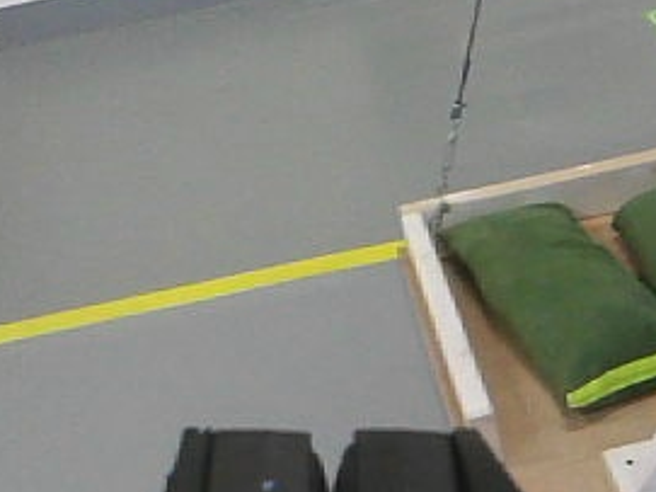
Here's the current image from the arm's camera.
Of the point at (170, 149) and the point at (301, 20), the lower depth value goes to the point at (170, 149).
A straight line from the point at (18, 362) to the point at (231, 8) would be 1.49 meters long.
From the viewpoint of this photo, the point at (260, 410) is 1.61 meters away.
